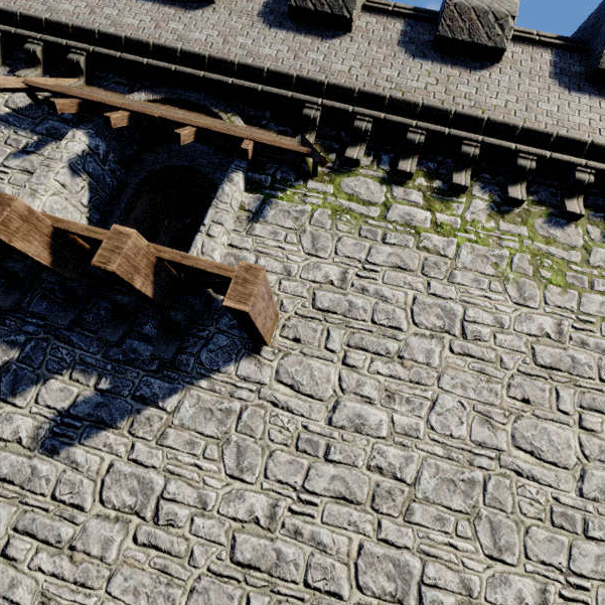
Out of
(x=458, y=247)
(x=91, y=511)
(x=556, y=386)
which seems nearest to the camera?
(x=91, y=511)

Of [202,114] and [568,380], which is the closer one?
[568,380]

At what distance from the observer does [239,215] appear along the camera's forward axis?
19.0ft

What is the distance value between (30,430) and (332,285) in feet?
16.1

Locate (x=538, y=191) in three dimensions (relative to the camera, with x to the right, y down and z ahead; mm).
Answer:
(4357, -2045, 5853)

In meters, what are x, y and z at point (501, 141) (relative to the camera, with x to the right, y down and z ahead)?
(3.59, -2.90, 5.72)

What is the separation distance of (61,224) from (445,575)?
6.66 meters

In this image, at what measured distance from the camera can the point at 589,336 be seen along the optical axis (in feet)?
16.3

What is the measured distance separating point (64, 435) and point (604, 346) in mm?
8170

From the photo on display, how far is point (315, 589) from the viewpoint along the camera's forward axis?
3996 mm

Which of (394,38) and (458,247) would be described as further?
(394,38)

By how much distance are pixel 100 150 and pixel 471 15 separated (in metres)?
7.68

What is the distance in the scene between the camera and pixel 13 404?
4.80 meters

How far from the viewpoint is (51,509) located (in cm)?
434

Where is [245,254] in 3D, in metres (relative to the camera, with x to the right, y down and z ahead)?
(-0.97, -0.83, 5.53)

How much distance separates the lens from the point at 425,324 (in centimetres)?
507

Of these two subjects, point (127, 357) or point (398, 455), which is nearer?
point (398, 455)

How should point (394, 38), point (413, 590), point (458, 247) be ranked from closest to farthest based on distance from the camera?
point (413, 590) < point (458, 247) < point (394, 38)

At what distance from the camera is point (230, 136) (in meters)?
5.78

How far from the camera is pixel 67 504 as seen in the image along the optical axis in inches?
172

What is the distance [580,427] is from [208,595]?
18.1 feet

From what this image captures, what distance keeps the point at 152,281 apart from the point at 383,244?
3.67 meters

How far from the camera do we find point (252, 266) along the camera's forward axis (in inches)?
137
